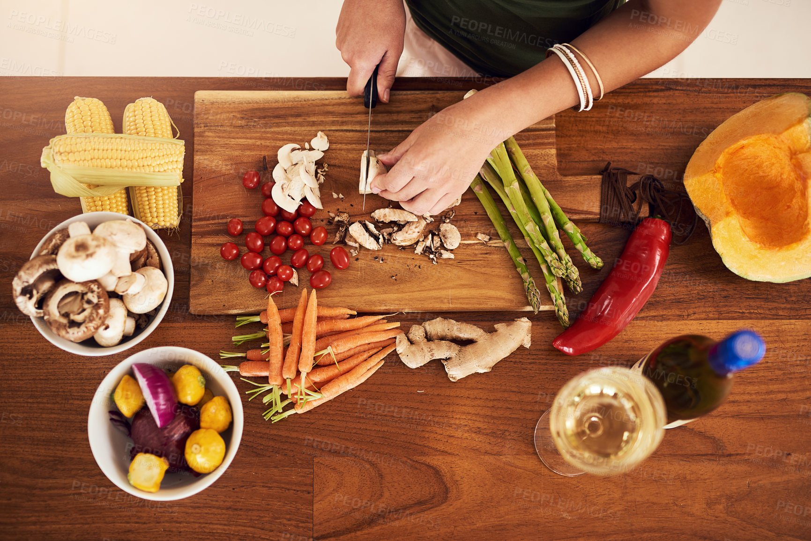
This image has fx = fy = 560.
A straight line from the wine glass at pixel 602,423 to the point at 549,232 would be 22.2cm long.
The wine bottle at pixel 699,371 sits 52.3cm from the camera.
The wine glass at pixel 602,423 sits 54.6cm from the camera.
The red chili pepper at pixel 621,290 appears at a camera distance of 64.0cm.
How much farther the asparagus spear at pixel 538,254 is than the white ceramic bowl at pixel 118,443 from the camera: 11.9cm.
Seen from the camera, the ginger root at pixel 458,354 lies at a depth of 62.9cm.
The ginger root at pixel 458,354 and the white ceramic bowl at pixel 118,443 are 35.3cm apart.
